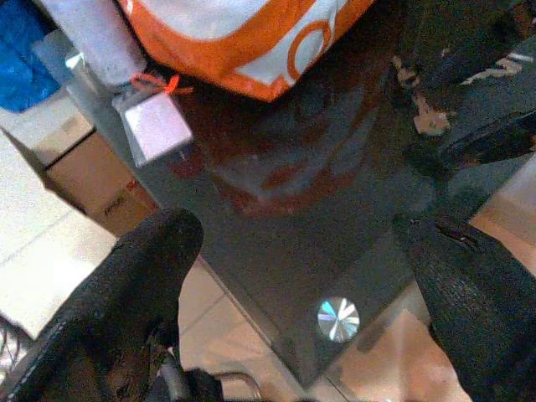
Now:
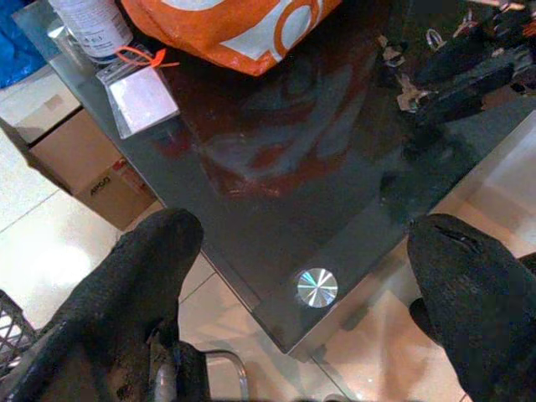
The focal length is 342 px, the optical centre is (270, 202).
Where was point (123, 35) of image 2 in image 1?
[137, 63]
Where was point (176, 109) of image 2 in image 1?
[189, 134]
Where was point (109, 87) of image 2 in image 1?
[124, 113]
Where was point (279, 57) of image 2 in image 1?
[292, 81]
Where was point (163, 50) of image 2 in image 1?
[177, 77]
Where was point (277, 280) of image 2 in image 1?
[295, 307]
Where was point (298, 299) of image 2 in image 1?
[318, 331]
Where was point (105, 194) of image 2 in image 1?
[119, 214]
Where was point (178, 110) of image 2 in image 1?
[192, 135]
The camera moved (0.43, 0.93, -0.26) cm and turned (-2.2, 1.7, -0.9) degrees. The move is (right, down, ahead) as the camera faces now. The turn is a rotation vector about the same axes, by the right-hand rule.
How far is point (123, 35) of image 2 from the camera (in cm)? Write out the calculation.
In image 1: (137, 63)
Lens distortion: small
With the camera's turn undone = (137, 63) rotated by (2.2, -1.7, 0.9) degrees = (125, 43)
Shift in y = 43 - 35 = 8 px, too small to triangulate
Estimated depth ≈ 34.5 cm
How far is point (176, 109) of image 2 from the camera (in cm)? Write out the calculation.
In image 1: (189, 134)
Lens distortion: small
With the camera's turn undone = (189, 134) rotated by (2.2, -1.7, 0.9) degrees = (179, 118)
Shift in y = 118 - 109 = 9 px, too small to triangulate
Estimated depth ≈ 31.9 cm
